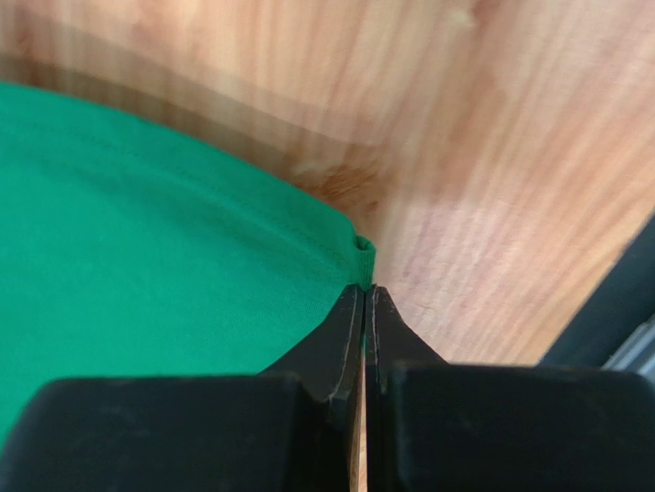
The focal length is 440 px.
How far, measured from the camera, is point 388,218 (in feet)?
0.599

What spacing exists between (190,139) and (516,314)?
15.9 centimetres

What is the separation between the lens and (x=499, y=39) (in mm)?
138

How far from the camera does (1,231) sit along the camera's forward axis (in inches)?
9.44

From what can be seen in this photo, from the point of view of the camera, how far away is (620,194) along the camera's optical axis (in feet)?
0.492

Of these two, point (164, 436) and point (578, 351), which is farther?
point (578, 351)

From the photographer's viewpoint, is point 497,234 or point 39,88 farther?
point 39,88

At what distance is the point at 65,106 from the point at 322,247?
0.123 metres

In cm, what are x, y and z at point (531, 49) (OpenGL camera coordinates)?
(6.6, 6.4, -13.7)

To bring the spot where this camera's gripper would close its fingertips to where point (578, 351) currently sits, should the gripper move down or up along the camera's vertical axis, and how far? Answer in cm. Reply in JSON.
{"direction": "down", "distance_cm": 3.4}

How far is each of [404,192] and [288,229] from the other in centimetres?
5.5

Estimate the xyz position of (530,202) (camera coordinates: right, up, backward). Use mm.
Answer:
(77, 17, -161)

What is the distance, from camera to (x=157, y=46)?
17.6 centimetres

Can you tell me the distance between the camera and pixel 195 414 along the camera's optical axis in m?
0.033

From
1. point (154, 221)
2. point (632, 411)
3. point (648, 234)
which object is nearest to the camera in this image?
point (632, 411)

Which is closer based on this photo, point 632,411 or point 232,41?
point 632,411

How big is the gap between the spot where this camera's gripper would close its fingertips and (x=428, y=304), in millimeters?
61

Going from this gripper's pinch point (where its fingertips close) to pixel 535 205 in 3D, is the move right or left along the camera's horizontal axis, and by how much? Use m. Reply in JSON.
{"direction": "right", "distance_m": 0.068}

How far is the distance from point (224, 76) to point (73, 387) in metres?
0.159

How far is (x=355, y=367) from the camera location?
83 mm

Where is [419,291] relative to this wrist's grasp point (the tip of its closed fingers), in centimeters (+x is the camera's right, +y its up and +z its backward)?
(3.0, -0.4, -4.7)

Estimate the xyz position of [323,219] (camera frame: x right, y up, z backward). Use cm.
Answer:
(-0.1, 1.1, -18.8)

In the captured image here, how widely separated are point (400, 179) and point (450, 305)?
0.064 m

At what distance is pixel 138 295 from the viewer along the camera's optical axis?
244 millimetres

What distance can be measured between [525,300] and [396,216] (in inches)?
2.62

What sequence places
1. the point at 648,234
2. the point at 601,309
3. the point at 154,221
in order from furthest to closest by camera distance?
the point at 154,221 > the point at 601,309 > the point at 648,234

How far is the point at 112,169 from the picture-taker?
0.674ft
